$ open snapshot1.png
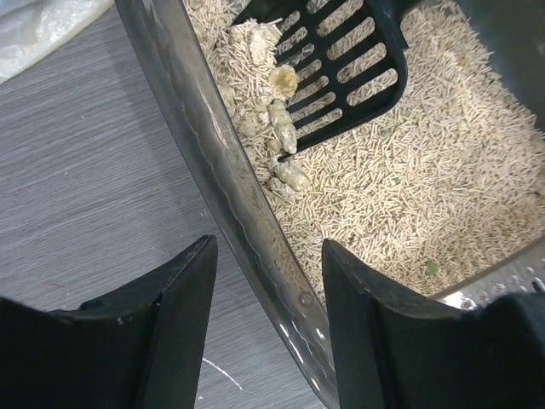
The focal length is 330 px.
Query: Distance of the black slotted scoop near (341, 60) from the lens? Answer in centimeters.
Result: around 19.3 centimetres
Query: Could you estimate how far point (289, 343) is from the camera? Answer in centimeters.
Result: around 18.4 centimetres
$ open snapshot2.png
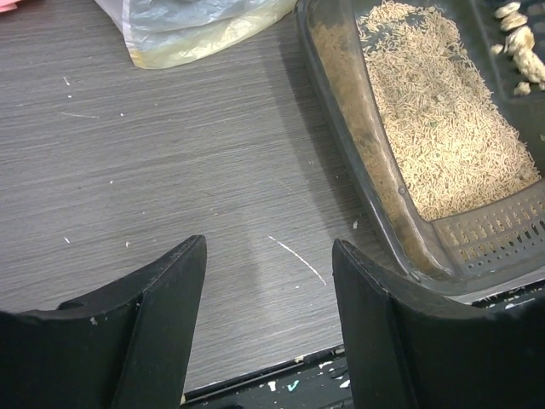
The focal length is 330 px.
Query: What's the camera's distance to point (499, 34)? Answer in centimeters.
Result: around 38.4 centimetres
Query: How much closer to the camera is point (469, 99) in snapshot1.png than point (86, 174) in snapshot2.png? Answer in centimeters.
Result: 8.3 centimetres
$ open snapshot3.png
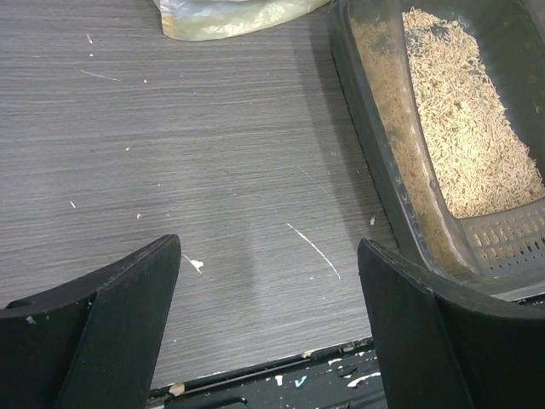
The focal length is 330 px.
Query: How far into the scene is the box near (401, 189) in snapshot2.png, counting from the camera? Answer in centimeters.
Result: around 28.4 centimetres
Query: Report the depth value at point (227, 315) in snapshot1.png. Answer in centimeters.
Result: around 24.4 centimetres
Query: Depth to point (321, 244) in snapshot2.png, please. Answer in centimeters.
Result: around 35.3 centimetres
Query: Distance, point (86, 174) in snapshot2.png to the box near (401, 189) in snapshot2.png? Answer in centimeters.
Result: around 30.0 centimetres
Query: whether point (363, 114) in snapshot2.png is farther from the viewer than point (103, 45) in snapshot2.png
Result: no
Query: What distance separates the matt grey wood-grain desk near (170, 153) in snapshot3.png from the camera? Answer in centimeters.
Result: around 31.9 centimetres
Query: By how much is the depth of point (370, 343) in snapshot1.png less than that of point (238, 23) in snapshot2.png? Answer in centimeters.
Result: 29.1 centimetres
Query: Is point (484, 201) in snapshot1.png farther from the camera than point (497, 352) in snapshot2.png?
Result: yes
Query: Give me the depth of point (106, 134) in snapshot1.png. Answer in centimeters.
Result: around 24.2 centimetres
